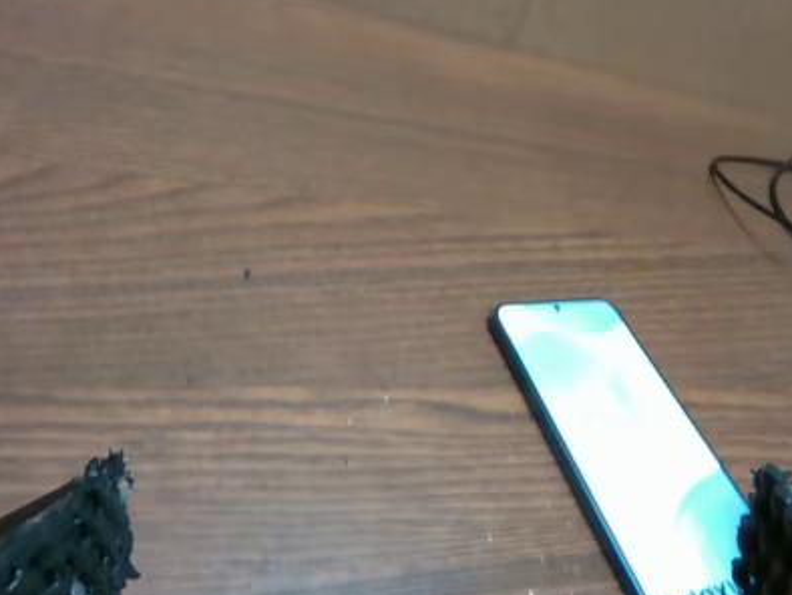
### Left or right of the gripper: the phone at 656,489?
right

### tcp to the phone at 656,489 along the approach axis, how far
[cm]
12.7 centimeters

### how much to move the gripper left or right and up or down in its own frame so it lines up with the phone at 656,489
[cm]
right by 8.5 centimeters and down by 12.0 centimeters

